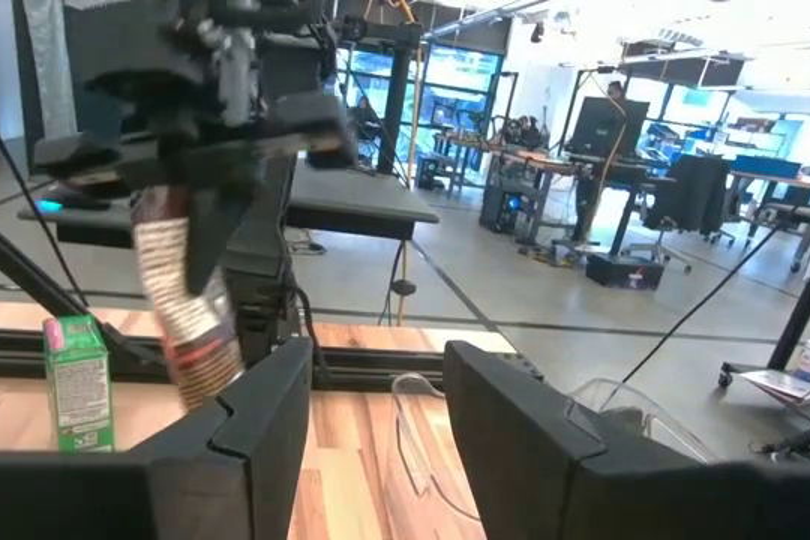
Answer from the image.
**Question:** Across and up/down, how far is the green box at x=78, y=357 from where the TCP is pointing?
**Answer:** Left by 215 millimeters, then down by 137 millimeters

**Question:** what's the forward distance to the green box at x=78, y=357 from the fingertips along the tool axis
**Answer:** 230 millimeters

